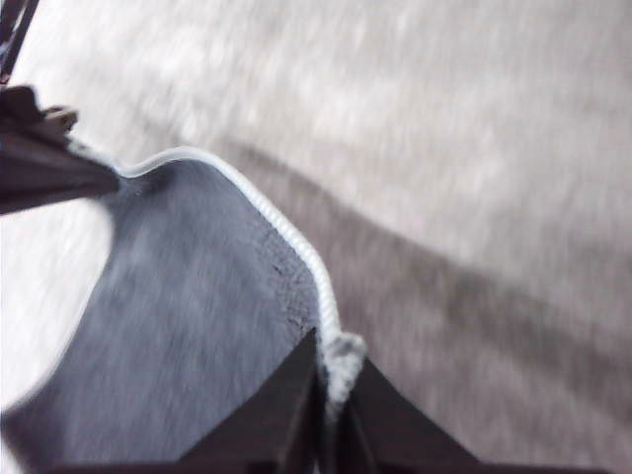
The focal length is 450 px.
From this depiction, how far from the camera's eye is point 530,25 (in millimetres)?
134

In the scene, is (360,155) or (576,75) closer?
(576,75)

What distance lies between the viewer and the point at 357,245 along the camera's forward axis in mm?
157

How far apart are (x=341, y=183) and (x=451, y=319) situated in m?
0.068

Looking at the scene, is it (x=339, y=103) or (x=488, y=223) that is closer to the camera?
(x=488, y=223)

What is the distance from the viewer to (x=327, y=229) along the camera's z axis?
0.169 metres

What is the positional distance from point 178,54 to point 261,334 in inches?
8.20

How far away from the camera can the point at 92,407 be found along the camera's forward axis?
255 mm

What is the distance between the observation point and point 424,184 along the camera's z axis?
5.71 inches

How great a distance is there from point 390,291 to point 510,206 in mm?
44

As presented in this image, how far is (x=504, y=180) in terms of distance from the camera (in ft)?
0.420

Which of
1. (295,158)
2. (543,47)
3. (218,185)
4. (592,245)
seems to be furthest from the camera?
(218,185)

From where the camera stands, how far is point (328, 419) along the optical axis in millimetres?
95

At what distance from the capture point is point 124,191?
0.287 meters

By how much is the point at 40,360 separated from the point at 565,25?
37.4cm

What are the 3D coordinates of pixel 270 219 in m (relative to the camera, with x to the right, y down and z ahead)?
(-0.023, -0.007, 0.185)

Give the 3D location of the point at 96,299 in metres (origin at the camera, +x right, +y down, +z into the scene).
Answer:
(-0.146, 0.041, 0.288)

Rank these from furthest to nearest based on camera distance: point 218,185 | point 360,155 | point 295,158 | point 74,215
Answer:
1. point 74,215
2. point 218,185
3. point 295,158
4. point 360,155

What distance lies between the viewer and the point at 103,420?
0.796 feet

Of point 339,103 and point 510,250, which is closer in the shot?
point 510,250

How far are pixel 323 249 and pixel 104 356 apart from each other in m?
0.172

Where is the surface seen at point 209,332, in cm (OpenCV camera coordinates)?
(-5.2, 4.4, 20.2)

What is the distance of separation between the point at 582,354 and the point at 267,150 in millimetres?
149
